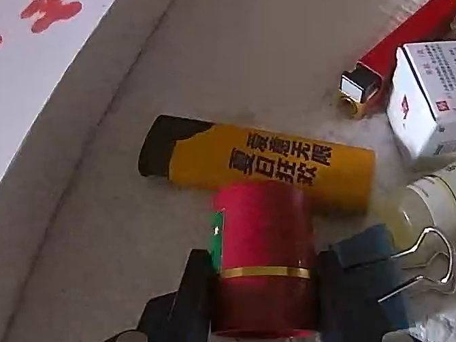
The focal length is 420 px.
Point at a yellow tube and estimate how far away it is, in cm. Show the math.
Pixel: (260, 164)
Edge pixels: (143, 144), (373, 184)
Size in pixels = √((373 - 143)² + (184 - 144)²) = 233 px
True size ≈ 7.7 cm
Depth = focal length · true size / size in pixels = 420 · 7.7 / 233 = 13.9 cm
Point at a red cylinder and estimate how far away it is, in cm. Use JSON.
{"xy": [265, 260], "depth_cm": 10.3}
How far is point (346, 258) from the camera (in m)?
0.118
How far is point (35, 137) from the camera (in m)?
0.113
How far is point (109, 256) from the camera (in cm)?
13.3
